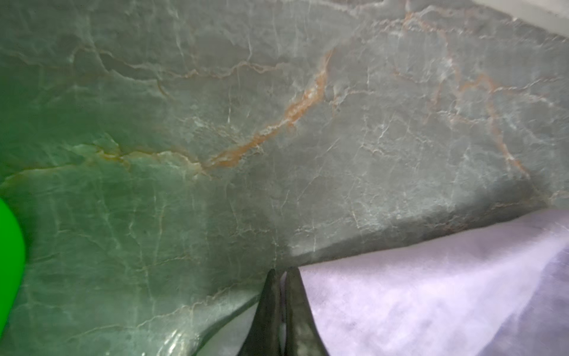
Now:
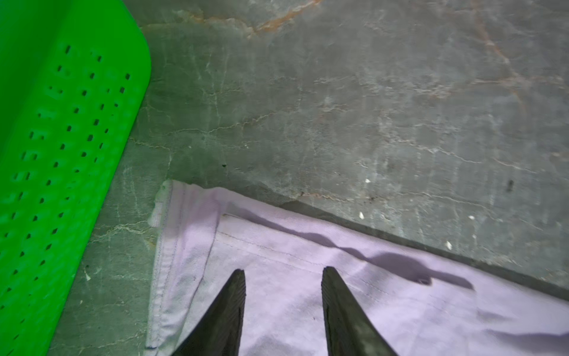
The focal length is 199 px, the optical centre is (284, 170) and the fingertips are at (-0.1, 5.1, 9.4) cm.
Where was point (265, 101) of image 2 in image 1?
[224, 267]
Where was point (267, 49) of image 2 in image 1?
[224, 192]
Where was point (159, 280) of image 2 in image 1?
out of view
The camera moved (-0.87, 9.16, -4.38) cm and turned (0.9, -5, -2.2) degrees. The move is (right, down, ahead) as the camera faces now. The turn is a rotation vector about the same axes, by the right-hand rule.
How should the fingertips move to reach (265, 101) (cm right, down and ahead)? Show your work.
Match in image 1: (224, 267)
Lens distortion: small
With the camera's turn undone = (224, 267) rotated by (-0.9, 5, 2.2) degrees = (238, 267)
Parallax in y = 267 - 101 = 166 px
Pixels from centre = 267 - 170 = 97 px
Depth = (focal length * move down - pixels from centre * move ahead) / parallax = (199 * 9.16 - 97 * (-4.38)) / 166 = (1822.84 - (-424.86)) / 166 = 2247.7 / 166 = 13.5 cm
Right of the camera ≈ -1.3 cm
Down from the camera ≈ -4.4 cm
From the fingertips = (right, down, depth) - fingertips = (-1.3, -4.4, 13.5) - (-0.1, 5.1, 9.4) = (-1.2, -9.5, 4.1) cm
Between the fingers? no
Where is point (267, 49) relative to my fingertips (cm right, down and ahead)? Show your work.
Match in image 1: (224, 192)
Lens distortion: small
With the camera's turn undone = (224, 192) rotated by (-0.9, 5, 2.2) degrees = (242, 193)
Parallax in y = 193 - 49 = 144 px
Pixels from centre = 193 - 170 = 23 px
Depth = (focal length * move down - pixels from centre * move ahead) / parallax = (199 * 9.16 - 23 * (-4.38)) / 144 = (1822.84 - (-100.74)) / 144 = 1923.58 / 144 = 13.4 cm
Right of the camera ≈ -1.1 cm
Down from the camera ≈ -7.7 cm
From the fingertips = (right, down, depth) - fingertips = (-1.1, -7.7, 13.4) - (-0.1, 5.1, 9.4) = (-1.0, -12.8, 4.0) cm
Between the fingers? no
